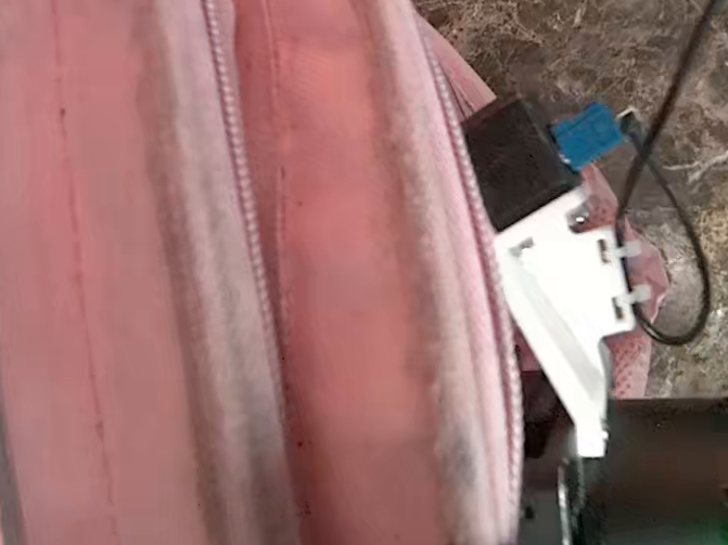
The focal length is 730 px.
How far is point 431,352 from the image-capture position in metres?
0.09

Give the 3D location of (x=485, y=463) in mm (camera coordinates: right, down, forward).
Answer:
(15, 21, 90)

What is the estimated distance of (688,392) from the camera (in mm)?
357

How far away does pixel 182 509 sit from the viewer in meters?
0.10

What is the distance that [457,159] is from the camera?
100 millimetres

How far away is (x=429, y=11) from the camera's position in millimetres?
349

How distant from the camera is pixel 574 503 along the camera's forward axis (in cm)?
18.1

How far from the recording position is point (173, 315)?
103mm

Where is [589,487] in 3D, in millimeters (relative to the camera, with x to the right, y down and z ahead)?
(59, 51, 189)

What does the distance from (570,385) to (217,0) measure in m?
0.13

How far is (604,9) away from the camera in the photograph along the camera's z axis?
0.37 m

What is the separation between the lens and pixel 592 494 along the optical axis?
0.618 feet

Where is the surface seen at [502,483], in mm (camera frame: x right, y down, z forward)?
(18, 24, 91)
